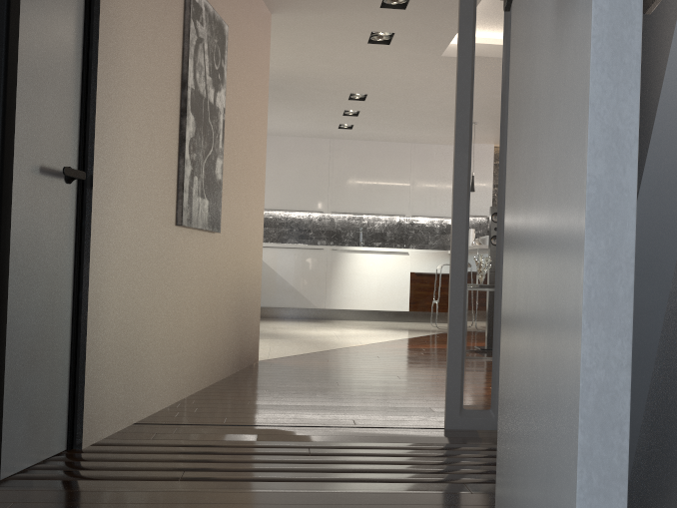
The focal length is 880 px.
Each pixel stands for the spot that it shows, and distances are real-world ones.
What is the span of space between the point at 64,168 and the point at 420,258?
9220 millimetres

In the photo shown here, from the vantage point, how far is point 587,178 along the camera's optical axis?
0.69m

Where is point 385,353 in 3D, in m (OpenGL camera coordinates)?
(0.39, -0.82, -7.22)

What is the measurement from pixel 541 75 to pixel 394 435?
2.71m

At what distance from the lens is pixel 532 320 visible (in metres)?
1.06

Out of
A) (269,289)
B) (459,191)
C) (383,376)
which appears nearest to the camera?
(459,191)

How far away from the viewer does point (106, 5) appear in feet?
10.7

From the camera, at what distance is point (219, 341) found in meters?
5.15

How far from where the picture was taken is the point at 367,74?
8.15 meters

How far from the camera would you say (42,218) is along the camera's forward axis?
9.56 feet

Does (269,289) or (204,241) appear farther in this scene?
(269,289)

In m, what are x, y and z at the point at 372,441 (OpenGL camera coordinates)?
(0.14, -0.74, -3.46)

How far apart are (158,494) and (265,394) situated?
6.86 ft

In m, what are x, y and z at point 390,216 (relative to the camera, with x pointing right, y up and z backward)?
(0.74, 0.53, -12.36)

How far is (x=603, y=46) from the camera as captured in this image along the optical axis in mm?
692

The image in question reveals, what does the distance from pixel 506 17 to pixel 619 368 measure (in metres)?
3.38

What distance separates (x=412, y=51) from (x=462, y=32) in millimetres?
3498

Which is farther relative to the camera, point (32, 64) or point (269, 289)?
point (269, 289)

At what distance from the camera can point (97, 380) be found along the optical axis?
330cm

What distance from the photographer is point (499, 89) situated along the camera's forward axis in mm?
3823

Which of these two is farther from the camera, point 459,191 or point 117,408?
point 459,191

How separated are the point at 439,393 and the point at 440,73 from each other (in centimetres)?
393

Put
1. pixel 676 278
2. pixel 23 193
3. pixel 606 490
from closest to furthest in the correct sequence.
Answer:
pixel 606 490 → pixel 676 278 → pixel 23 193
